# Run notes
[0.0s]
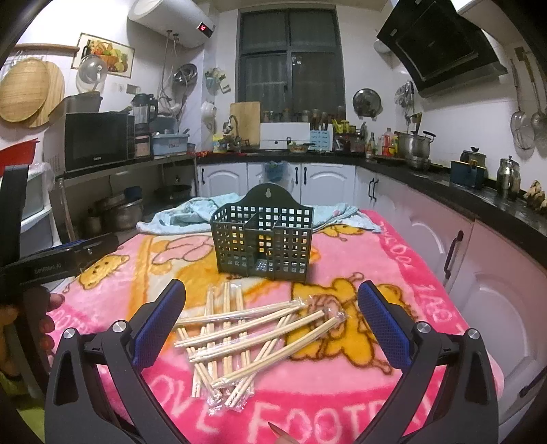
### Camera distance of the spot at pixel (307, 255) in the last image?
13.5 inches.

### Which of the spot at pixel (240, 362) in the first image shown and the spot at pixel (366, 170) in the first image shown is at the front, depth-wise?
The spot at pixel (240, 362) in the first image shown.

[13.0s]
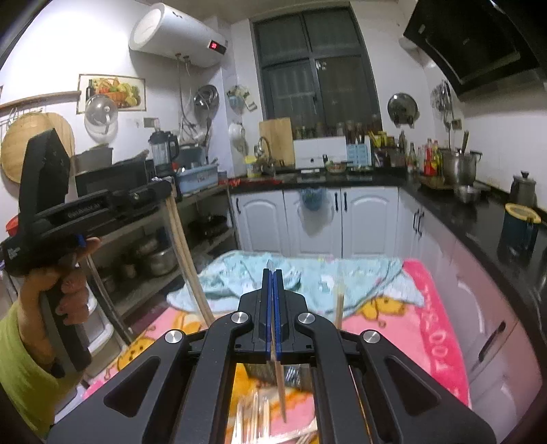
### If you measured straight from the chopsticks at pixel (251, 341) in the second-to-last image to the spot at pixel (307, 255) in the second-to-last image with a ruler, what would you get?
6.7 inches.

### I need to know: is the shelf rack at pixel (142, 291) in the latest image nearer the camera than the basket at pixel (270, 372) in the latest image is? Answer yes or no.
No.

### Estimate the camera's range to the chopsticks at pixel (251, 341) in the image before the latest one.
9.0 inches.

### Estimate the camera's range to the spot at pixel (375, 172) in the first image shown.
39.9 inches.

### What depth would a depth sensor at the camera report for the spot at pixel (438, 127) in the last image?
48.4 inches.

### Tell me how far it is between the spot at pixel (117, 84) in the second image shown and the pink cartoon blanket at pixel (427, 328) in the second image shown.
75.7 inches.

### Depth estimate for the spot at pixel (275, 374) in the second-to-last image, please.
7.6 inches.

